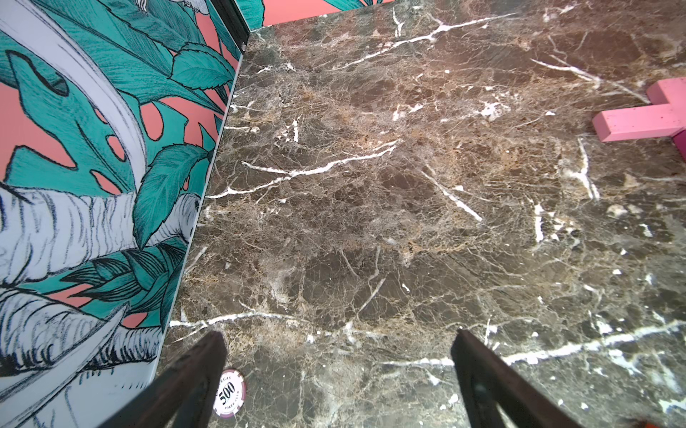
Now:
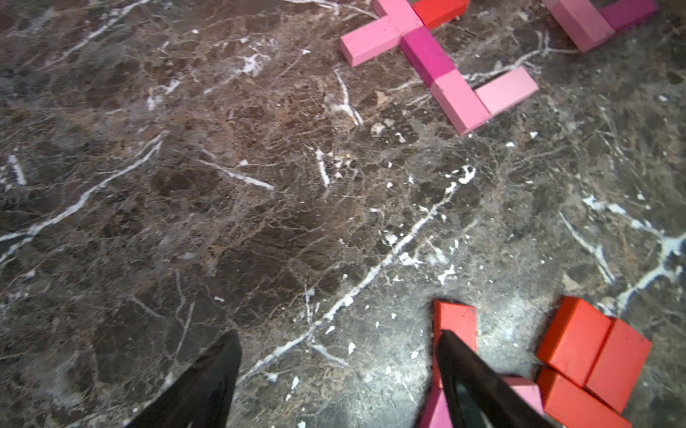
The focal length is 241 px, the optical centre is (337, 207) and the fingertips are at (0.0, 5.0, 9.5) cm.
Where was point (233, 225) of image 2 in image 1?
[435, 234]
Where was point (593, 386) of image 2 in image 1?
out of view
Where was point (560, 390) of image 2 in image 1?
out of view
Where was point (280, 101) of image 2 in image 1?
[510, 148]
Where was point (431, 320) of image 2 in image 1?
out of view
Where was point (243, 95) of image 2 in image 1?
[474, 133]
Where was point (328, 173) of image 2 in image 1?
[543, 230]
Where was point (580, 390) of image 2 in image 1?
out of view
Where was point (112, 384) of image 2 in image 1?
[309, 303]
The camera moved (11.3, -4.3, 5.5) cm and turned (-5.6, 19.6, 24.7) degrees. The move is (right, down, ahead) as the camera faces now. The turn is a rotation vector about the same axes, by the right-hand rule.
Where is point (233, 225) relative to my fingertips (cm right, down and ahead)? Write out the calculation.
Match in image 1: (435, 234)
Lens distortion: small
Corrected for the turn = (435, 234) rotated by (5.6, -19.6, -24.7) degrees = (347, 186)
Parallax in x = 347 − 233 = 114 px
Pixels from centre = 347 − 337 = 10 px
Depth = (focal length × move right − pixels from centre × move ahead) / parallax = (241 × 11.3 − 10 × 5.5) / 114 = (2723.3 − 55) / 114 = 2668.3 / 114 = 23.4 cm
Right of the camera ≈ -10.0 cm
Down from the camera ≈ 1.6 cm
From the fingertips = (right, down, depth) − fingertips = (-10.0, 1.6, 23.4) − (0.0, 5.0, 9.5) = (-10.0, -3.4, 13.9) cm
Between the fingers? no
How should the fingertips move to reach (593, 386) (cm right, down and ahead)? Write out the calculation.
Match in image 1: out of view, so can't triangulate
Depth by eye ≈ 18.7 cm
Right of the camera ≈ 20.0 cm
Down from the camera ≈ 13.1 cm
From the fingertips = (right, down, depth) − fingertips = (20.0, 13.1, 18.7) − (0.0, 5.0, 9.5) = (20.0, 8.1, 9.2) cm
Between the fingers? no
